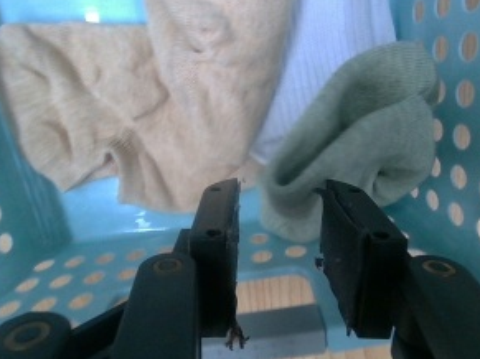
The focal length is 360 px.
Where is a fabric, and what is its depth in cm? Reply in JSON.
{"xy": [358, 140], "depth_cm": 12.8}
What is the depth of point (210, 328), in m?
0.081
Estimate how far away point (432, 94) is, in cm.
13.5
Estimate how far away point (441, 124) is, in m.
0.137
